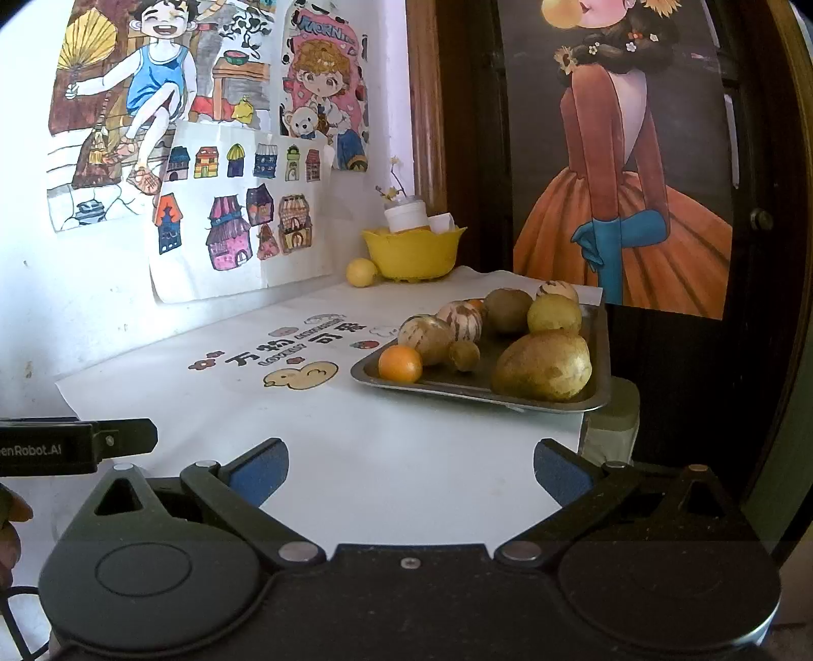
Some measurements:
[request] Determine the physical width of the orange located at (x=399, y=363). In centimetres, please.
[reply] 3.5 cm
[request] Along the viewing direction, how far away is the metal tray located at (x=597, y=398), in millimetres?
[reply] 230 mm
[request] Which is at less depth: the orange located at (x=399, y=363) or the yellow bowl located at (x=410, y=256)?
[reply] The orange
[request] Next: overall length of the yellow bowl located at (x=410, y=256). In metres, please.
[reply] 0.166 m
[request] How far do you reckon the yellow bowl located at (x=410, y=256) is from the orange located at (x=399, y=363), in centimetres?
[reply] 43.0 cm
